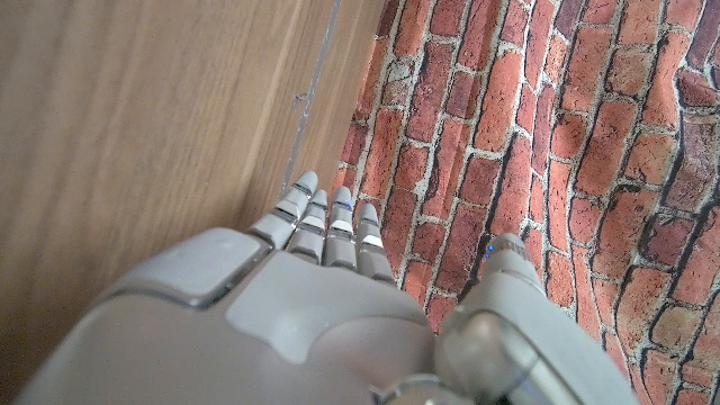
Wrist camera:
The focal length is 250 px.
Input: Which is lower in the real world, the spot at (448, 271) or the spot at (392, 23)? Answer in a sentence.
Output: Of the spot at (448, 271) and the spot at (392, 23), the spot at (392, 23) is lower.
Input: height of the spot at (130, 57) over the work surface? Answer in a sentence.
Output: Measured up from the work surface, the spot at (130, 57) is at 0mm.
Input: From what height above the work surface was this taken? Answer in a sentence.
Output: The camera is 103mm above the work surface.
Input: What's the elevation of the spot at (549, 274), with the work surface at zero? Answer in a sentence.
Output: The spot at (549, 274) is 460mm above the work surface.
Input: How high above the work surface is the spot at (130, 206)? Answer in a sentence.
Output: Relative to the work surface, the height of the spot at (130, 206) is 0mm.
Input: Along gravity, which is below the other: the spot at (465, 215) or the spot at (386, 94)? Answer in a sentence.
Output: Of the spot at (465, 215) and the spot at (386, 94), the spot at (386, 94) is lower.
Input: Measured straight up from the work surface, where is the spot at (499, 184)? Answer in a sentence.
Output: The spot at (499, 184) is 316mm above the work surface.
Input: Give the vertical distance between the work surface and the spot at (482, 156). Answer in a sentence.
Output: The spot at (482, 156) is 274mm above the work surface.
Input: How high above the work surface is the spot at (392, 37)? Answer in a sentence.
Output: Measured up from the work surface, the spot at (392, 37) is at 39mm.
